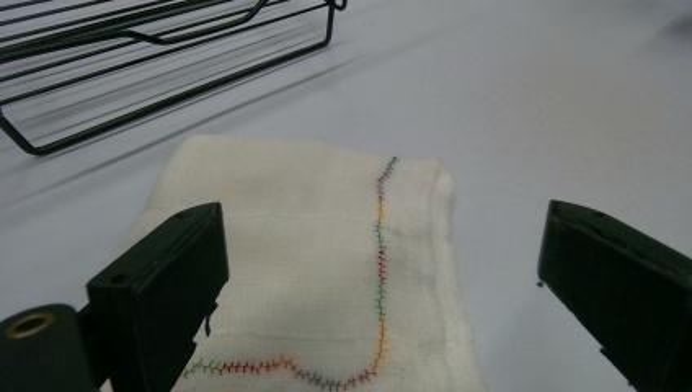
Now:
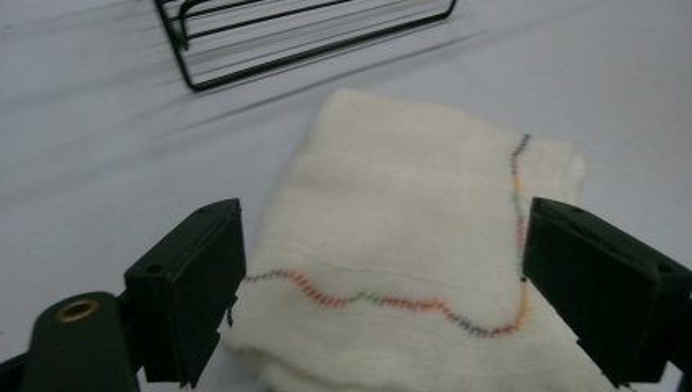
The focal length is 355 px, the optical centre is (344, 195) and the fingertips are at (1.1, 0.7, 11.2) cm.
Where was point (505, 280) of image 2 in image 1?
[362, 321]
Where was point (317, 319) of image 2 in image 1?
out of view
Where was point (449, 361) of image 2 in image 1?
out of view
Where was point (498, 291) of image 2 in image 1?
[354, 335]
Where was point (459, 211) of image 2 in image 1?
[316, 251]
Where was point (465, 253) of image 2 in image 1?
[319, 298]
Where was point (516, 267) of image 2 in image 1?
[377, 303]
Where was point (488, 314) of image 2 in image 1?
[342, 363]
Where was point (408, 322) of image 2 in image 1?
[251, 389]
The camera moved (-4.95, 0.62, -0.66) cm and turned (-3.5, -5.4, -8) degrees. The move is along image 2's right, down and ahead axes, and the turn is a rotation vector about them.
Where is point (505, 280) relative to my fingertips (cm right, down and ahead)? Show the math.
Same point in image 1: (362, 321)
Lens distortion: small
With the camera's turn undone = (362, 321) rotated by (3.5, 5.4, 8) degrees = (379, 301)
Parallax in x = 379 - 505 = -126 px
Pixels from centre = 379 - 344 = 35 px
Depth = (focal length * move right - pixels from centre * move ahead) / parallax = (355 * (-4.95) - 35 * (-0.66)) / (-126) = (-1757.25 - (-23.1)) / (-126) = -1734.15 / (-126) = 13.8 cm
Right of the camera = (x - centre x) * depth / focal length = (505 - 344) * 13.8 / 355 = 6.3 cm
Down from the camera = (y - centre y) * depth / focal length = (280 - 195) * 13.8 / 355 = 3.3 cm
Offset = (right, down, depth) - fingertips = (6.3, 3.3, 13.8) - (1.1, 0.7, 11.2) = (5.2, 2.6, 2.6) cm
Between the fingers? no
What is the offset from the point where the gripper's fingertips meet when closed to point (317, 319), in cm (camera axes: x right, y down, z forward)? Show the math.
Same point in image 1: out of view, so can't triangulate
Depth: about 13.0 cm
Right of the camera = (x - centre x) * depth / focal length = (317 - 344) * 13.0 / 355 = -1.0 cm
Down from the camera = (y - centre y) * depth / focal length = (319 - 195) * 13.0 / 355 = 4.5 cm
Offset = (right, down, depth) - fingertips = (-1.0, 4.5, 13.0) - (1.1, 0.7, 11.2) = (-2.1, 3.8, 1.8) cm
Between the fingers? no
